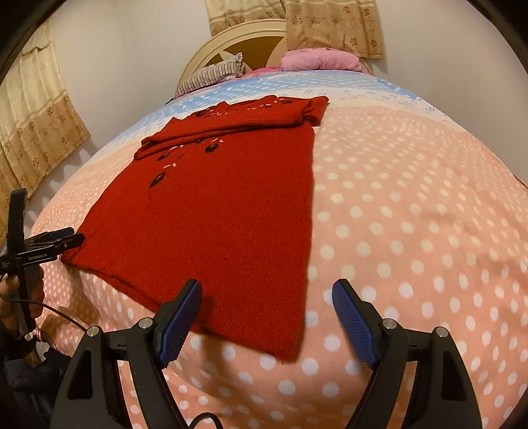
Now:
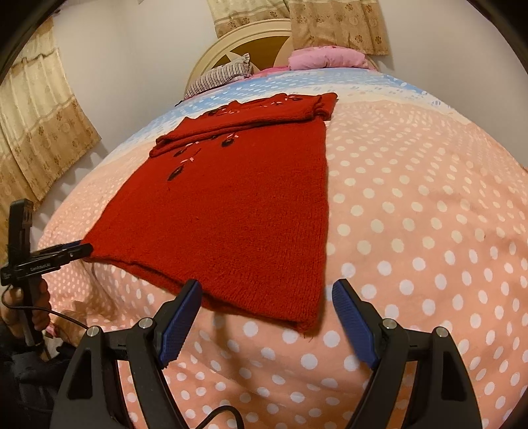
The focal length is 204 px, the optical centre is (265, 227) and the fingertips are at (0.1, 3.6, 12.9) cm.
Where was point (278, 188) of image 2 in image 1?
[262, 202]
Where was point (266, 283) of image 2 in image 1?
[243, 310]
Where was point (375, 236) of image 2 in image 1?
[360, 259]
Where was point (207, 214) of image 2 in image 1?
[189, 228]
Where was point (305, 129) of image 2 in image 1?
[292, 135]
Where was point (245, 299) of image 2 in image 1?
[222, 323]
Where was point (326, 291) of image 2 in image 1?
[306, 318]
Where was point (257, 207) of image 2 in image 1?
[239, 222]
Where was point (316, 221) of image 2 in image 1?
[299, 241]
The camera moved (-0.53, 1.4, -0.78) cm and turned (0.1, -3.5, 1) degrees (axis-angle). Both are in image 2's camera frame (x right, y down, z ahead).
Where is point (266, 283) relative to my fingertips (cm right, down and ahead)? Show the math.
Same point in image 1: (243, 310)
Lens distortion: too large to triangulate
Estimated depth ≈ 12.0 cm
Right of the camera = (x − centre x) × depth / focal length = (266 − 265) × 12.0 / 204 = 0.1 cm
Down from the camera = (y − centre y) × depth / focal length = (283 − 227) × 12.0 / 204 = 3.3 cm
From the fingertips = (right, down, depth) − fingertips = (0.1, 3.3, 12.0) − (0.1, 3.6, 12.9) = (0.0, -0.3, -0.9) cm
Between the fingers? yes
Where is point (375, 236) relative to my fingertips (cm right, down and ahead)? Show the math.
Same point in image 1: (360, 259)
Lens distortion: too large to triangulate
Estimated depth ≈ 12.4 cm
Right of the camera ≈ 7.5 cm
Down from the camera ≈ 0.6 cm
From the fingertips = (right, down, depth) − fingertips = (7.5, 0.6, 12.4) − (0.1, 3.6, 12.9) = (7.4, -3.0, -0.5) cm
Between the fingers? no
